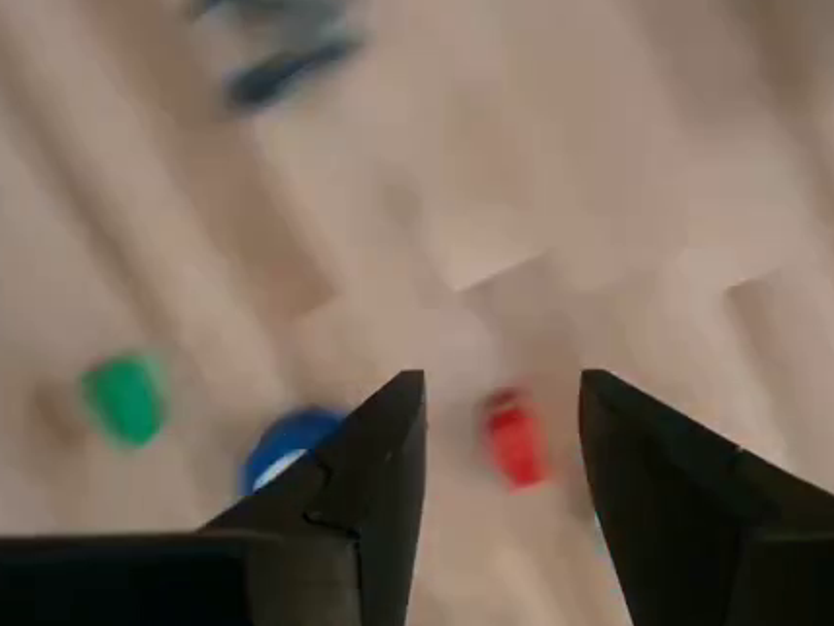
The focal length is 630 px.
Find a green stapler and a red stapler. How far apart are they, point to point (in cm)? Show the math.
Green stapler: pixel (123, 397), depth ≈ 26.6 cm
Red stapler: pixel (510, 436), depth ≈ 25.1 cm
Offset across the image ≈ 16.4 cm
Depth offset = 26.6 - 25.1 = 1.5 cm
Distance = sqrt(offset across the image^2 + depth offset^2) = sqrt(16.4^2 + 1.5^2) = 16.5 cm
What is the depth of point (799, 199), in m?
0.234
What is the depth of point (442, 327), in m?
0.260
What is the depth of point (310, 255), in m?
0.256
